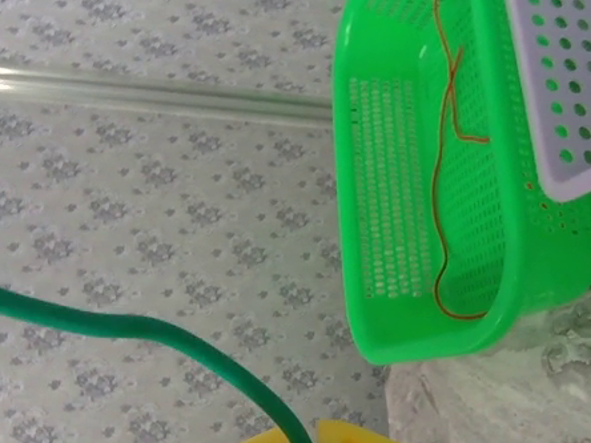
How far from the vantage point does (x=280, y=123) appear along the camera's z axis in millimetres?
829

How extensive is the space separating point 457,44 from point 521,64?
229 millimetres

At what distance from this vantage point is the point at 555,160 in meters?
0.28

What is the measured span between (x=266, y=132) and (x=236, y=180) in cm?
9.9

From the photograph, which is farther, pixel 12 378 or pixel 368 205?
pixel 12 378

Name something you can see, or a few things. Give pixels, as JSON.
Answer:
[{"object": "green cable", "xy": [144, 334]}]

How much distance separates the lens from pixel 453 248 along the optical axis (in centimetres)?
50.0

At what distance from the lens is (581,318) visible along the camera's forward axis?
0.35m

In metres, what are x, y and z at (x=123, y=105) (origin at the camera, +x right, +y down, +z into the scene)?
(-0.251, -0.168, 0.770)

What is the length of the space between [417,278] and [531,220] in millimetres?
242

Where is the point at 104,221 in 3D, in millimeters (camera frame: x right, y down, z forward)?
(-258, 1, 707)

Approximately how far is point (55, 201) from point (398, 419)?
52.6 cm

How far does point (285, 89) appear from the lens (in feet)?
2.66

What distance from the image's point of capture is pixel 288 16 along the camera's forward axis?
0.67 meters

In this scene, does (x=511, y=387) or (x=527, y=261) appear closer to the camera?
(x=527, y=261)

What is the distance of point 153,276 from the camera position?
69.6 centimetres

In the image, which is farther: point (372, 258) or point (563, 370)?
point (372, 258)

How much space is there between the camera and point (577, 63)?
11.94 inches
